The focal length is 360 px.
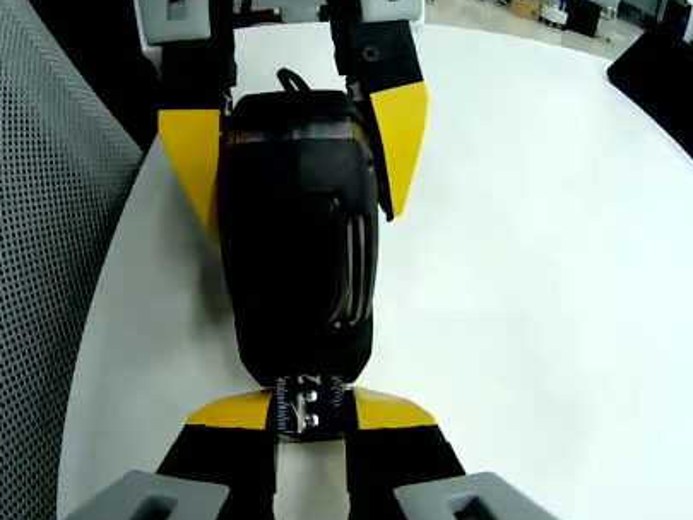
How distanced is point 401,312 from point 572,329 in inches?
3.47

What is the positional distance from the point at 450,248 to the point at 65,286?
20.5 cm

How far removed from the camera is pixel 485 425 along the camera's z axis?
0.125 m

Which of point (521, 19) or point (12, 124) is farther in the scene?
point (521, 19)

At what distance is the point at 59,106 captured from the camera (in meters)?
0.152

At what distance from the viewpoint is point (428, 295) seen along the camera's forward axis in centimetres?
16.0

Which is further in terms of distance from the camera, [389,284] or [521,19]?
[521,19]

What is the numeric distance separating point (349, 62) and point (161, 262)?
127 mm

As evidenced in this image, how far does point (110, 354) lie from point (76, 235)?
8.4cm

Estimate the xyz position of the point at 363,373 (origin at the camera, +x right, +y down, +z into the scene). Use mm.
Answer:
(7, 44, 137)

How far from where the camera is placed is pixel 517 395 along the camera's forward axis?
0.132 m

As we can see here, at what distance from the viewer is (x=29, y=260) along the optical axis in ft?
0.431

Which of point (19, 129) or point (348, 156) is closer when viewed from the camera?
point (348, 156)

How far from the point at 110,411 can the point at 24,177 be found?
0.130 m

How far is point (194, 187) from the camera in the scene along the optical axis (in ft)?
0.356

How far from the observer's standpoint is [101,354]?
12.9 centimetres

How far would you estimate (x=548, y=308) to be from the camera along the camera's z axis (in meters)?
0.157

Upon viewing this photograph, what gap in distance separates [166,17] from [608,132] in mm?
372

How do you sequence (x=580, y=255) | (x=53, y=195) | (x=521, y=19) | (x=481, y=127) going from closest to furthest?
(x=53, y=195), (x=580, y=255), (x=481, y=127), (x=521, y=19)

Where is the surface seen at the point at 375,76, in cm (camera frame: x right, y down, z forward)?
(1.1, -5.8, 10.5)

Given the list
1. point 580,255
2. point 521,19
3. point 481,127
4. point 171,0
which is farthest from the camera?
point 521,19

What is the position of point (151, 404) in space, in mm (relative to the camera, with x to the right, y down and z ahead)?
(-74, 59, 120)

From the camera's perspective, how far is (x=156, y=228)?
17.4 cm
